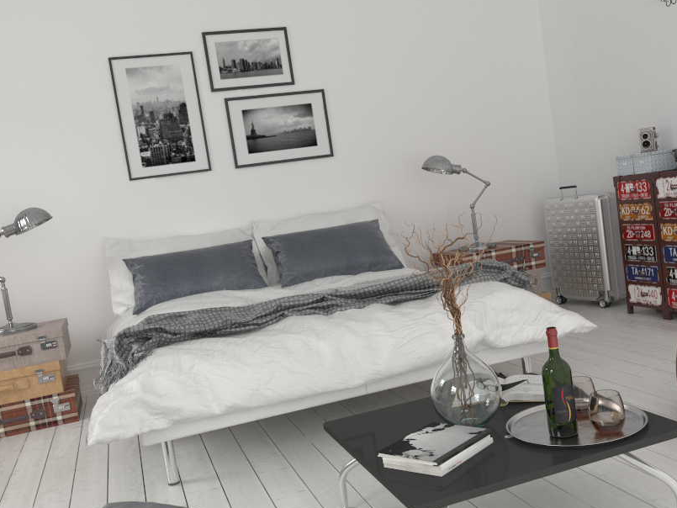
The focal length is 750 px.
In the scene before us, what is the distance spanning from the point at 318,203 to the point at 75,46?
74.9 inches

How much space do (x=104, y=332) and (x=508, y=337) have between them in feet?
9.00

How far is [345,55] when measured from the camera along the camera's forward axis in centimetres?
548

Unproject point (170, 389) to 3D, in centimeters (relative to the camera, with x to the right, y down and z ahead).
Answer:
(-65, 52, 290)

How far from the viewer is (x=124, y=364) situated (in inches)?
125

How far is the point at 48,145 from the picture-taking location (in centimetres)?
493

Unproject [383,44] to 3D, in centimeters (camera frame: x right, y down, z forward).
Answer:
(33, -155, 556)

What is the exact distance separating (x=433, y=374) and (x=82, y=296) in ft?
9.02

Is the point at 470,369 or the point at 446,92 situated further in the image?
the point at 446,92

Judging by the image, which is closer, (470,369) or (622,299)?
(470,369)

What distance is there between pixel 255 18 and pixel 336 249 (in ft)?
5.81

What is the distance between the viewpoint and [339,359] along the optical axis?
121 inches

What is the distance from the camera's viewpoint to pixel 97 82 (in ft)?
16.4

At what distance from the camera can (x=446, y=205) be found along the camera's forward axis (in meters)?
5.74

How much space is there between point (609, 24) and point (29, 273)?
13.9 feet

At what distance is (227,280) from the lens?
459 cm

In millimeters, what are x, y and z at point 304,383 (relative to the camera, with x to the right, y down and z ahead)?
(-135, 520, 3005)

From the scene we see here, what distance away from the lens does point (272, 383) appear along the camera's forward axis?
297 centimetres

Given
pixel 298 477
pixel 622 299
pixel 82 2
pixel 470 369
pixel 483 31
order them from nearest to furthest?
pixel 470 369 → pixel 298 477 → pixel 82 2 → pixel 622 299 → pixel 483 31

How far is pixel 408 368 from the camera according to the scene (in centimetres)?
313

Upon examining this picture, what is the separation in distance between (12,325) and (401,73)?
10.4 ft

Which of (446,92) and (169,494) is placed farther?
(446,92)

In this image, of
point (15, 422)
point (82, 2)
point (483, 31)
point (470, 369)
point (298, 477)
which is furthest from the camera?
point (483, 31)
